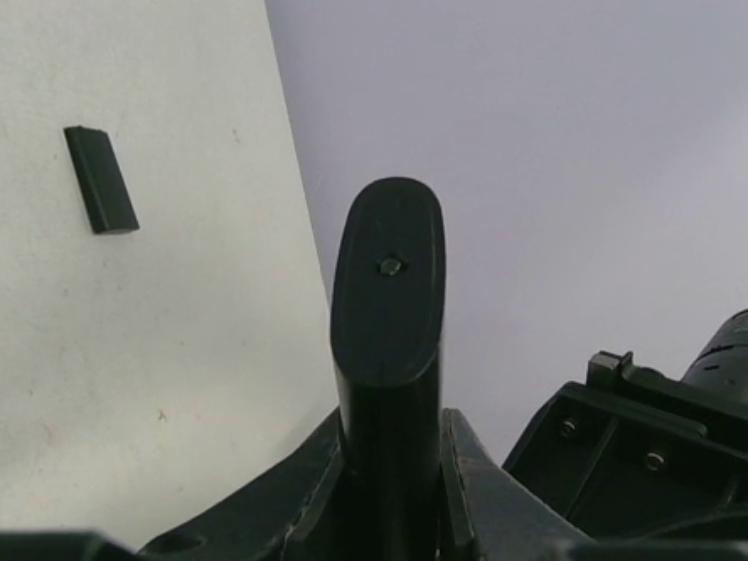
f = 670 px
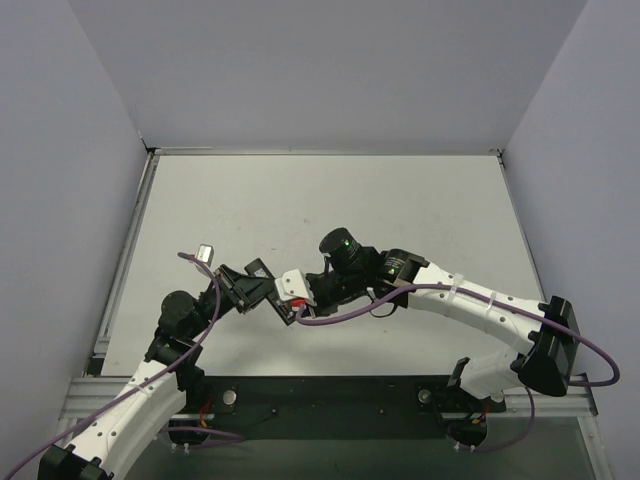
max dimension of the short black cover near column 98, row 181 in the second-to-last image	6.3 cm
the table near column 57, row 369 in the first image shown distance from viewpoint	33.9 cm
